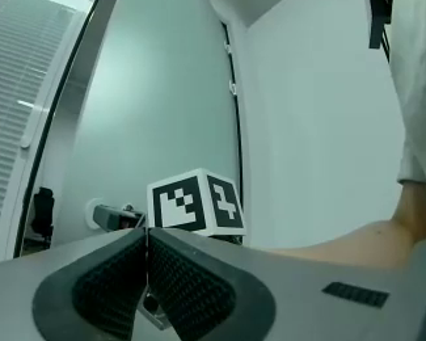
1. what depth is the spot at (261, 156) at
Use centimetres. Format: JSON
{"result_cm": 108.7}
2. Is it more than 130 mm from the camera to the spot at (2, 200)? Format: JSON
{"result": true}
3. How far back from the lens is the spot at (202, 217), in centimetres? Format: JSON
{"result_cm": 18.3}
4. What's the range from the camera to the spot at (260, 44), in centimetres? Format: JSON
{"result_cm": 128.4}
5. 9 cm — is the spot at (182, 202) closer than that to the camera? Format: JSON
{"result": false}
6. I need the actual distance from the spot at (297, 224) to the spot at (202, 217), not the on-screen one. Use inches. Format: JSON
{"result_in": 37.2}
